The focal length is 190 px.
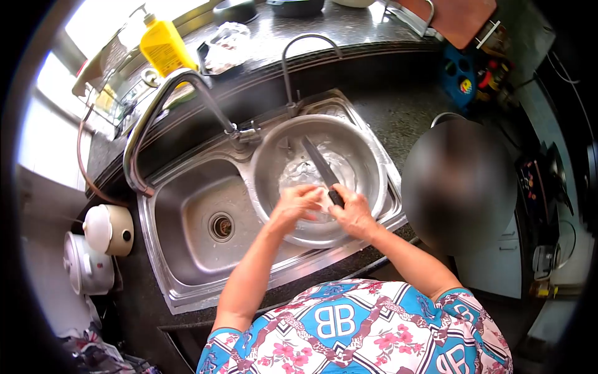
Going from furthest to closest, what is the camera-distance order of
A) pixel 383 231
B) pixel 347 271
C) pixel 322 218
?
pixel 322 218
pixel 347 271
pixel 383 231

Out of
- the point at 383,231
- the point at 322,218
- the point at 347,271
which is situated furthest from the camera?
the point at 322,218

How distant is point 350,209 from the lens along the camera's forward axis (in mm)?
336

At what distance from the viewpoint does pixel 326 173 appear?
434mm

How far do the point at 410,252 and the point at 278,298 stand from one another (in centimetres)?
32.5

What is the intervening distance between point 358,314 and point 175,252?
2.196ft

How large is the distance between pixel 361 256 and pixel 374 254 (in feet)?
0.114

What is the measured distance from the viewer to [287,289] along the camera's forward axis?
1.367 feet

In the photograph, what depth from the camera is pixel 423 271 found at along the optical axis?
270 millimetres

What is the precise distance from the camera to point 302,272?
42.5 cm

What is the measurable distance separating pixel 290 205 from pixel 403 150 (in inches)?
14.55

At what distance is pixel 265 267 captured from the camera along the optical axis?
1.024 ft

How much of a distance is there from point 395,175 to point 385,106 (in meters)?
0.226

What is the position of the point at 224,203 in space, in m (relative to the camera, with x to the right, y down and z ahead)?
(-0.306, 0.054, 0.651)

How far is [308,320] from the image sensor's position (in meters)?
0.189

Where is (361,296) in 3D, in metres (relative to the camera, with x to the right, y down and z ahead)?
(0.068, 0.138, 0.212)

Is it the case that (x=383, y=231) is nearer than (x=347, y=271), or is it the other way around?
(x=383, y=231)

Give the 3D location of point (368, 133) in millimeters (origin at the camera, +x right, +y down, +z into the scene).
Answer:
(166, -154, 500)

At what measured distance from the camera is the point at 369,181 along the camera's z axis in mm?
507

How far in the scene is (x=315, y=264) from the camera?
0.431 metres

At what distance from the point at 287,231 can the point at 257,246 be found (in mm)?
61

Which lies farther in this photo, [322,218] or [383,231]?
[322,218]
